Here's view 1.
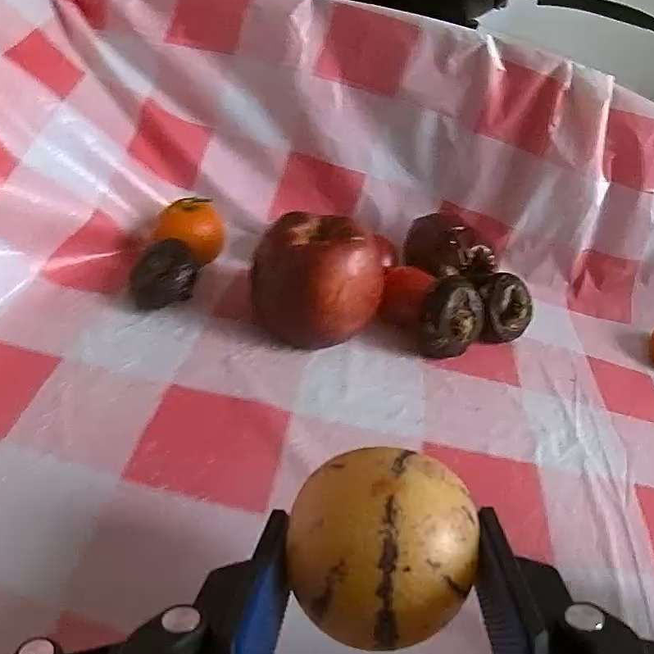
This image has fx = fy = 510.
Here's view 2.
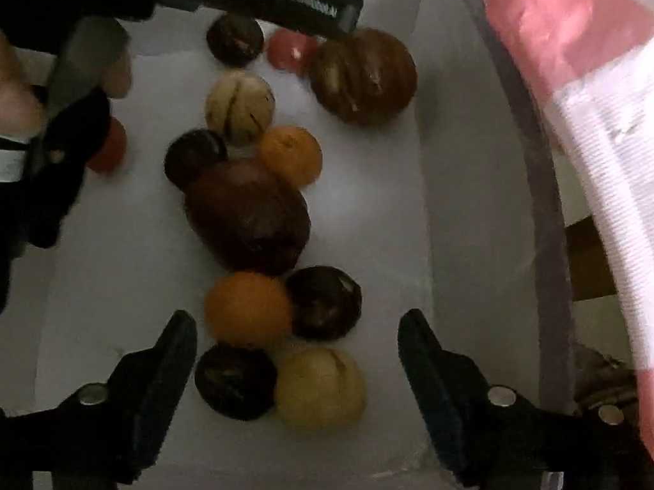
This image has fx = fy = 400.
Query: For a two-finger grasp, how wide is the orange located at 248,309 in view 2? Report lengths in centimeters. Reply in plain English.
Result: The physical width of the orange located at 248,309 in view 2 comes out to 4.4cm.
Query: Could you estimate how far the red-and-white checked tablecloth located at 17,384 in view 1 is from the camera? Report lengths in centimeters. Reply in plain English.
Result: The camera is separated from the red-and-white checked tablecloth located at 17,384 in view 1 by 18.1cm.
